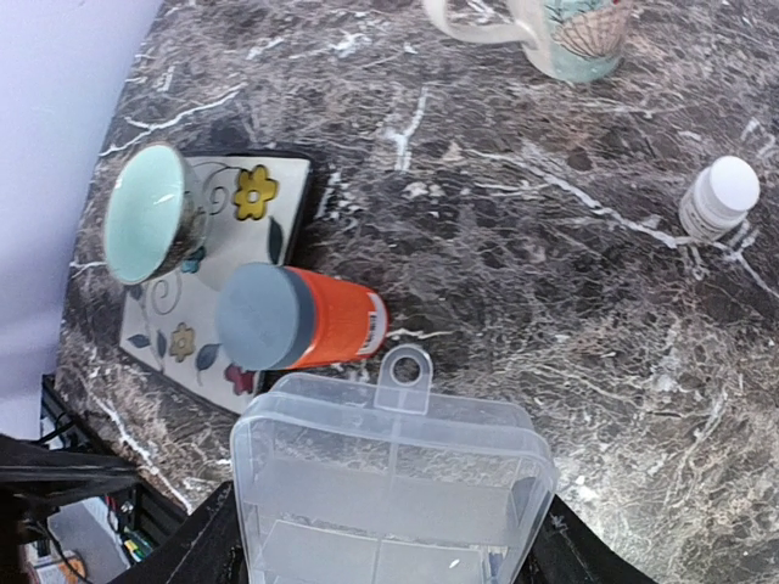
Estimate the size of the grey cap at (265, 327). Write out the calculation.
Physical span ≈ 4.8 cm
Edges: (265, 264), (265, 369)
Apparent span = 369 - 264 = 105 px
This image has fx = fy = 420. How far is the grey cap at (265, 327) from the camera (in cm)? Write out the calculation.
Depth = focal length * physical span / apparent span = 420 * 4.8 / 105 = 19.2 cm
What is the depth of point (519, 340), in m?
0.240
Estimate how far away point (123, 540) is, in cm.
38.3
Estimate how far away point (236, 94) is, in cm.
36.7
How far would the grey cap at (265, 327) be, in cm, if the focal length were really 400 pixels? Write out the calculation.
Depth = focal length * physical span / apparent span = 400 * 4.8 / 105 = 18.3 cm
